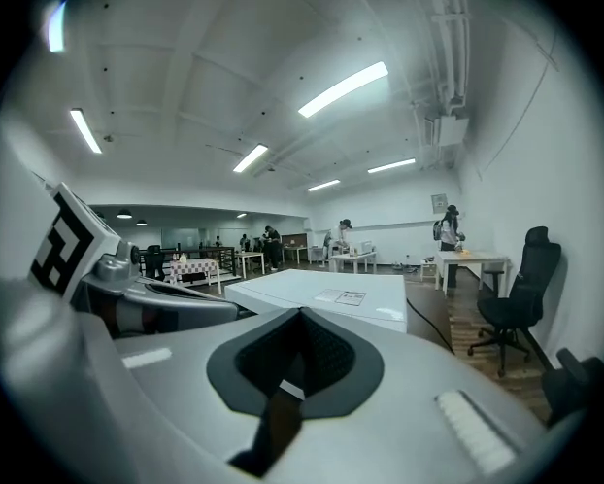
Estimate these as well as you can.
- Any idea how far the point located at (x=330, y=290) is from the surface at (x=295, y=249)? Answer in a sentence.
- A string stretched from the point located at (x=330, y=290) to the surface at (x=295, y=249) would measure 562 cm.
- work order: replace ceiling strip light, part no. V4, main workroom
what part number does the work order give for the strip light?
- the work order gives part number V4.
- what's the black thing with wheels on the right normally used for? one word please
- sitting
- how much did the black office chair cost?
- i can't tell what the chair cost from a photo.
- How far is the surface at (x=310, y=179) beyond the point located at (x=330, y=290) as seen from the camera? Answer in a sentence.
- Taking the point located at (x=330, y=290) as the reference, the surface at (x=310, y=179) is farther away by 428 cm.
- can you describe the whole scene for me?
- it's a wide fisheye view of a bright room with white walls, a white ceiling with strip lights and a wood-look floor. a few people are standing near light-colored tables in the background, and there's a black office chair on the right. a dark gripper and grey robot-like parts fill the foreground, with a black and white marker on the left.
